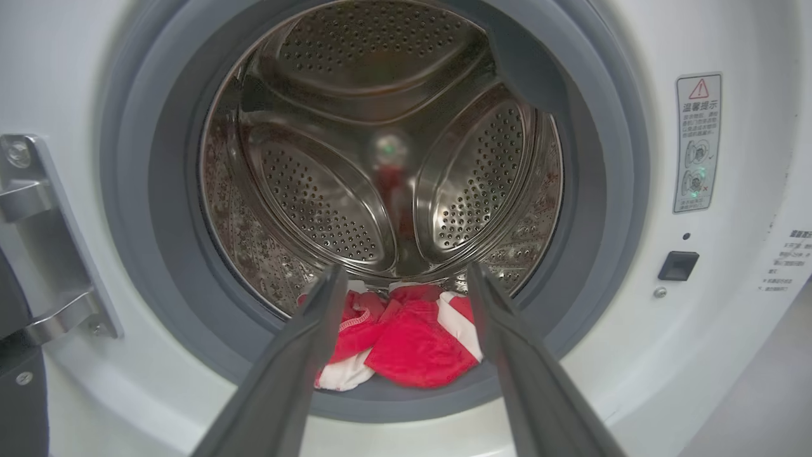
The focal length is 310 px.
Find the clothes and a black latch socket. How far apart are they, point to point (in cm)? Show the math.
Clothes: at (413, 343), depth ~ 28.1 cm
Black latch socket: at (677, 266), depth ~ 19.7 cm
Difference in the image plane ~ 19.0 cm
Depth difference = 28.1 - 19.7 = 8.4 cm
Distance = sqrt(difference in the image plane**2 + depth difference**2) = sqrt(19.0**2 + 8.4**2) = 20.8 cm
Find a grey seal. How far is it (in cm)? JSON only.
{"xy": [170, 285], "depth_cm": 19.2}
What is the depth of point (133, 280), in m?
0.187
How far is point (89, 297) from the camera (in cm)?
18.6
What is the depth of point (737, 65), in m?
0.145
